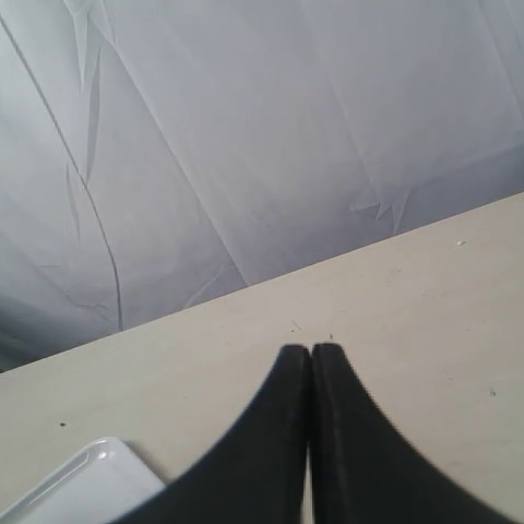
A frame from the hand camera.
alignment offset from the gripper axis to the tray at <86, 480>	19 centimeters to the left, 29 centimeters down
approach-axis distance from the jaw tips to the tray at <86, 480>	27 centimeters
